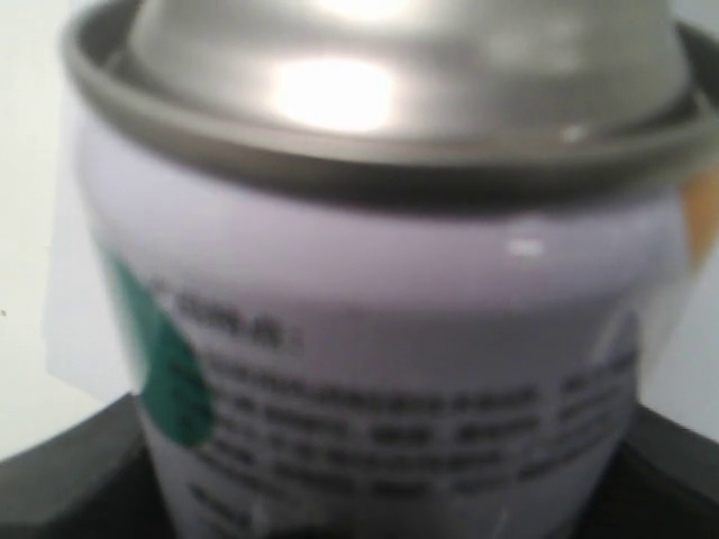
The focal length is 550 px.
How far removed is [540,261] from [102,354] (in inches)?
5.67

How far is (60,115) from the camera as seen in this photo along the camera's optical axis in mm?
165

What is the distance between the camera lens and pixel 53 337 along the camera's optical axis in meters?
0.193

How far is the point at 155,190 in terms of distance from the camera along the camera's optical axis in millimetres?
154

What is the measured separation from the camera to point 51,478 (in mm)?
64

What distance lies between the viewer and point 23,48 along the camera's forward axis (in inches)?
6.39

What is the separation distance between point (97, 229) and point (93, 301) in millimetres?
29

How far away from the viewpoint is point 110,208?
0.159 m

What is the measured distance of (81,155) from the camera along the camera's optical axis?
0.550 ft

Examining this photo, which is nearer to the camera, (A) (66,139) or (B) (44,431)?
(A) (66,139)

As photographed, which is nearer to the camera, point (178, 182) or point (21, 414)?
point (178, 182)

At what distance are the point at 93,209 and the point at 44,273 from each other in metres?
0.039

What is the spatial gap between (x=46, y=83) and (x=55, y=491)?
0.138m

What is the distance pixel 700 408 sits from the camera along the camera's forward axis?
0.125 metres

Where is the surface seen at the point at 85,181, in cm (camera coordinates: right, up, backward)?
(-8.1, 1.9, -16.6)

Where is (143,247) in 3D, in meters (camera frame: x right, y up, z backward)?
(-0.058, -0.001, -0.149)

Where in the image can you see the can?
(383,337)

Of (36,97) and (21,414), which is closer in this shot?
(36,97)
